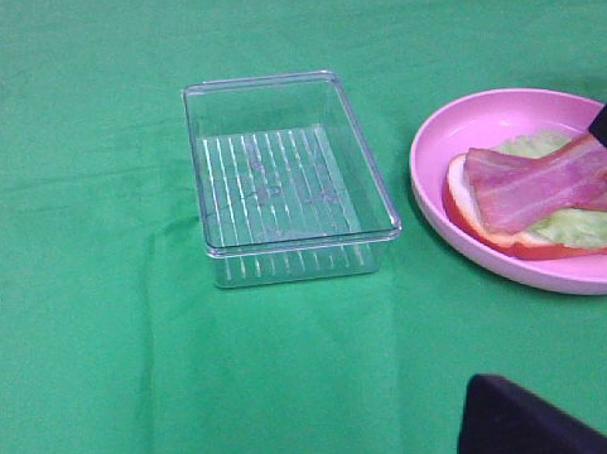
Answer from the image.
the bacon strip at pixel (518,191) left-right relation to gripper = right
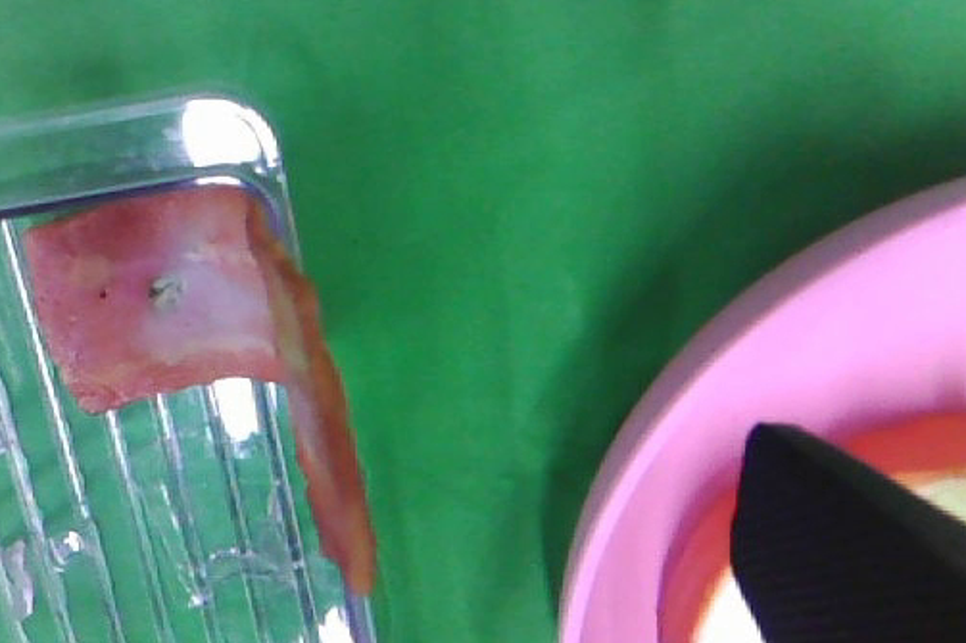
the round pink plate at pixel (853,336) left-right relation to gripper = right
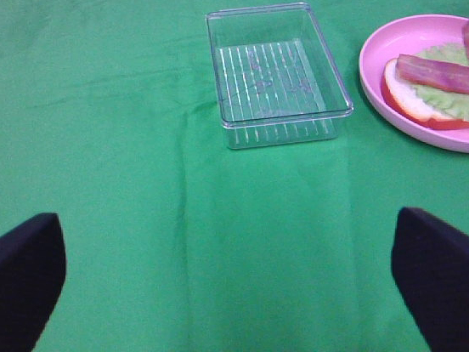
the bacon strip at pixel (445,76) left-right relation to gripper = right
